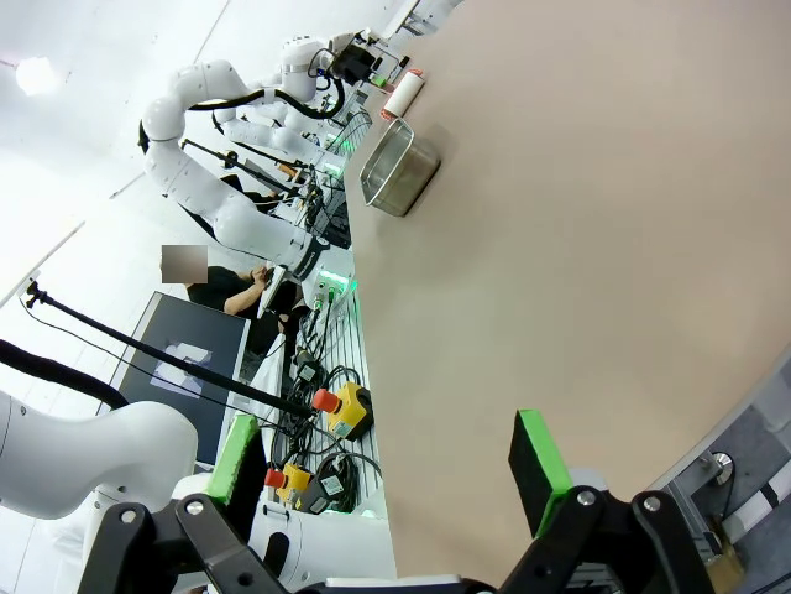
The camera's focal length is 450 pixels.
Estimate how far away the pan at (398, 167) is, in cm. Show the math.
Physical size ≈ 11.7 cm
Edge pixels: (376, 208), (419, 138)
Size in the image = √((419 − 376)² + (208 − 138)²) = 82 px
Distance = focal length × physical size / size in the image = 450 × 11.7 / 82 = 64.2 cm
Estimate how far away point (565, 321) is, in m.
0.295
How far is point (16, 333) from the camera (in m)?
2.469
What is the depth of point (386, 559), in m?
0.518
